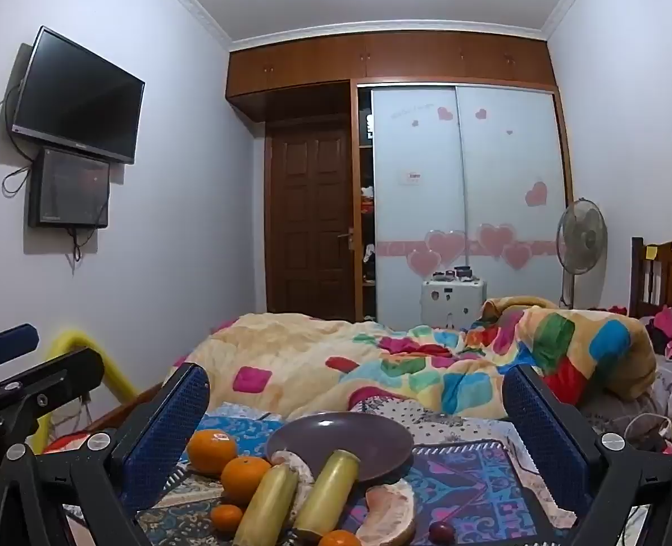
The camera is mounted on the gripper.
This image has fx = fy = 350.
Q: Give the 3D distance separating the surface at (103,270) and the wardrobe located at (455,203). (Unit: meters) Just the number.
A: 2.101
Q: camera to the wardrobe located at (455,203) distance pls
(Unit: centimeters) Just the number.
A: 219.4
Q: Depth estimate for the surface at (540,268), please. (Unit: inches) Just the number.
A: 81.5
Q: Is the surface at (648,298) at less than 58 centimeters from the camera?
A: no
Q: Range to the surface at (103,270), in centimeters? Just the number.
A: 132.9
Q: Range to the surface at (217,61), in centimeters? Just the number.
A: 222.2
